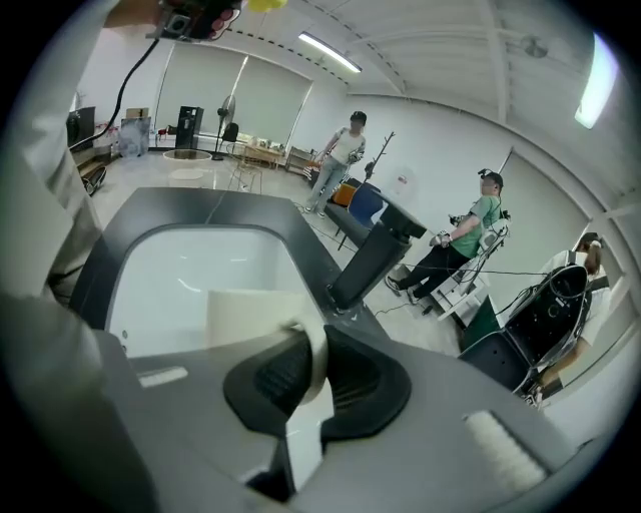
Question: So is the faucet at <377, 264> further from the camera than 0.087 m, would you say?
Answer: yes

Question: From where this photo was taken, how far away is the spot at pixel <432, 170>? Answer in a sentence.
Answer: The spot at pixel <432, 170> appears at a camera distance of 2.01 m.

Question: What distance separates the spot at pixel <382, 143> from the camera? Answer in a sentence.
Answer: The range from the camera to the spot at pixel <382, 143> is 2.65 m.

Question: which of the spot at pixel <236, 244> and the spot at pixel <348, 148> does the camera see from farther away
Answer in a sentence.
Answer: Between the spot at pixel <236, 244> and the spot at pixel <348, 148>, the more distant from the lens is the spot at pixel <348, 148>.

